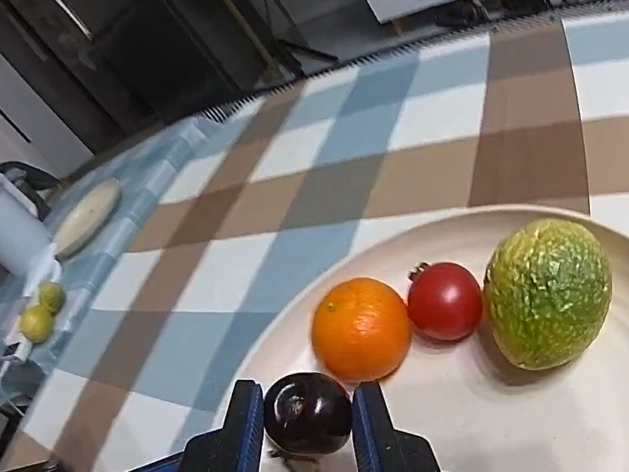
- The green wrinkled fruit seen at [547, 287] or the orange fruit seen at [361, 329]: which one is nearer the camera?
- the green wrinkled fruit
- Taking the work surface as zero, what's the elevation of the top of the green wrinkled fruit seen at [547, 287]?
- around 1.9 inches
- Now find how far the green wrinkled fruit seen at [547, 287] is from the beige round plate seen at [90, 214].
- around 34.6 inches
